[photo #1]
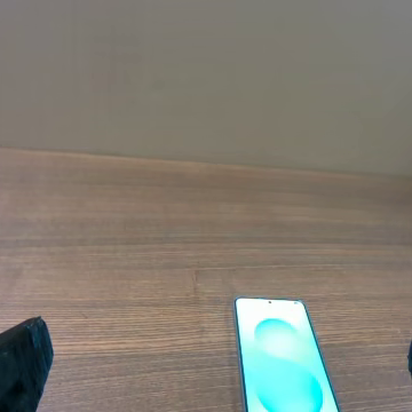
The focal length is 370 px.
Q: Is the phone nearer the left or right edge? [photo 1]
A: right
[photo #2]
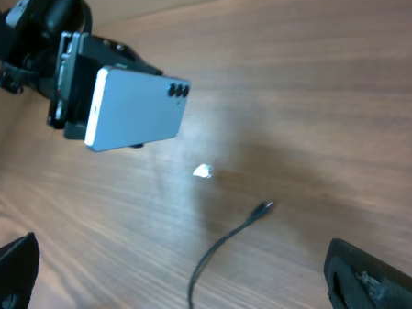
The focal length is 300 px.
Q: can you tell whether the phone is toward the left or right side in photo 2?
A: left
